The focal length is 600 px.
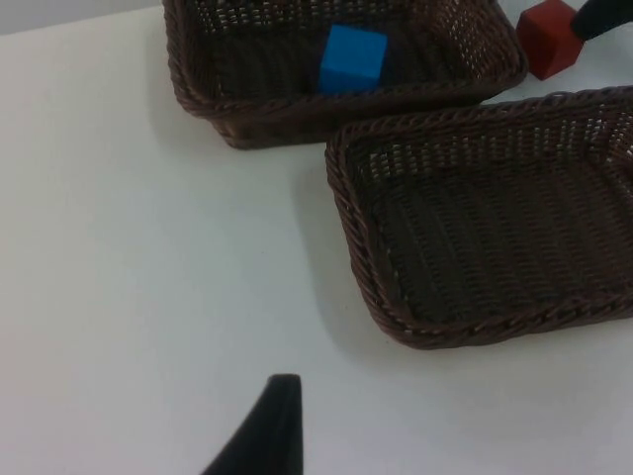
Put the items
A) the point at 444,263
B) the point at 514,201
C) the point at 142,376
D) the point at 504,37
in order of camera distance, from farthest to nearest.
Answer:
the point at 504,37 > the point at 514,201 > the point at 444,263 > the point at 142,376

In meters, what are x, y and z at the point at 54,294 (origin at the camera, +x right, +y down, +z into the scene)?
(-0.191, 0.033, 0.441)

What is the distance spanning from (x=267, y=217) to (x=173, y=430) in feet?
0.592

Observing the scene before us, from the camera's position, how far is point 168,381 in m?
0.408

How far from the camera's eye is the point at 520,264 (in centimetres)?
45.8

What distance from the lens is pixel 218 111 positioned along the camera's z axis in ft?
1.502

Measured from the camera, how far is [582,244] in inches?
18.55

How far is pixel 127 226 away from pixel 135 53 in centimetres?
20.7

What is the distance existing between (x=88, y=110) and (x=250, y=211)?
185 millimetres

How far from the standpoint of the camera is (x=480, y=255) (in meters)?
0.461

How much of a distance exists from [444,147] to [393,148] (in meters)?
0.043

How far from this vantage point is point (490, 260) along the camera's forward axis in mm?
459

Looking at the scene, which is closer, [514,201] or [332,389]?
[332,389]

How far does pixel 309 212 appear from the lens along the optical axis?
49.4 cm

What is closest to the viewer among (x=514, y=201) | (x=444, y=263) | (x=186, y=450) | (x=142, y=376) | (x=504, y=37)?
(x=186, y=450)

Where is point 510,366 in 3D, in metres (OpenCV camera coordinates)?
(0.133, 0.082, 0.426)

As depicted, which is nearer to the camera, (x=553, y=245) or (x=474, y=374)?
(x=474, y=374)

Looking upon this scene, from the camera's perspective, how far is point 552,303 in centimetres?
38.8

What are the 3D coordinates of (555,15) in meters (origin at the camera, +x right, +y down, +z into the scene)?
(0.221, -0.219, 0.575)

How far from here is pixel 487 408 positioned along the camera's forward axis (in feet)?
1.339

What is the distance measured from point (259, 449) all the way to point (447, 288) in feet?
1.215

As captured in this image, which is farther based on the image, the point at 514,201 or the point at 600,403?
the point at 514,201

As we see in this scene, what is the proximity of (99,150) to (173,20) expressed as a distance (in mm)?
126
